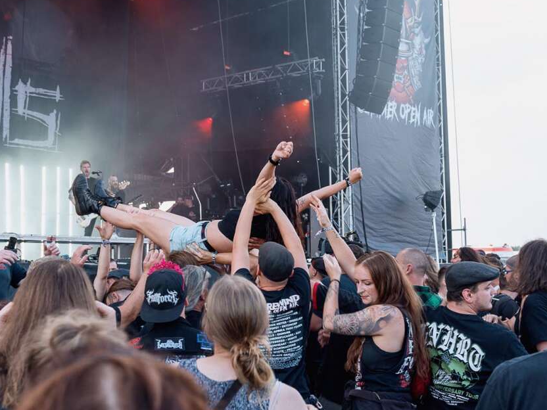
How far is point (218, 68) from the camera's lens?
522 inches

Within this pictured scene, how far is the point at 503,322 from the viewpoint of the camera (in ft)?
12.4

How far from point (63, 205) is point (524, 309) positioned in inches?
486

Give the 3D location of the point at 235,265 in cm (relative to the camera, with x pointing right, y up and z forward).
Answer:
(-17, -28, 311)

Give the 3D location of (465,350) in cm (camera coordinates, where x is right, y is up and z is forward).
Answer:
(79, -60, 284)

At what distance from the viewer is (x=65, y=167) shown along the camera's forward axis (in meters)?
14.0

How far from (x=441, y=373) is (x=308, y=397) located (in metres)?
0.58

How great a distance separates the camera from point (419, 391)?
9.88 feet

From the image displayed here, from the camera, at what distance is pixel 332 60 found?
11.6 meters

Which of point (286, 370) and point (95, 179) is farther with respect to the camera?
point (95, 179)

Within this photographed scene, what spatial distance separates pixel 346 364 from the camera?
3.40 m

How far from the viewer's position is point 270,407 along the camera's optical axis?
6.34ft

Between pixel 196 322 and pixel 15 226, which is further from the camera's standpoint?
pixel 15 226

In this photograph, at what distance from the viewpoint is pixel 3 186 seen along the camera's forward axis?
42.9 feet

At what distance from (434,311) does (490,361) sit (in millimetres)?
340

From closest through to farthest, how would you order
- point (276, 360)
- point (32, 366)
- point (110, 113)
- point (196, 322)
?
point (32, 366) → point (276, 360) → point (196, 322) → point (110, 113)

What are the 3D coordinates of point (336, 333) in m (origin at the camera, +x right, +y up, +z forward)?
(0.32, -0.65, 3.47)

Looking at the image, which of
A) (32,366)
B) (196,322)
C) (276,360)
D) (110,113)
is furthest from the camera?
(110,113)

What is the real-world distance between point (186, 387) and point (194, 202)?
12.7 meters

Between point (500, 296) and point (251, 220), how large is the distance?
1.73 meters

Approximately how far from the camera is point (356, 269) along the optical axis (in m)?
3.39

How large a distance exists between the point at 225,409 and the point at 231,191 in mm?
11173

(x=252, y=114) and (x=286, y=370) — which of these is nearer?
(x=286, y=370)
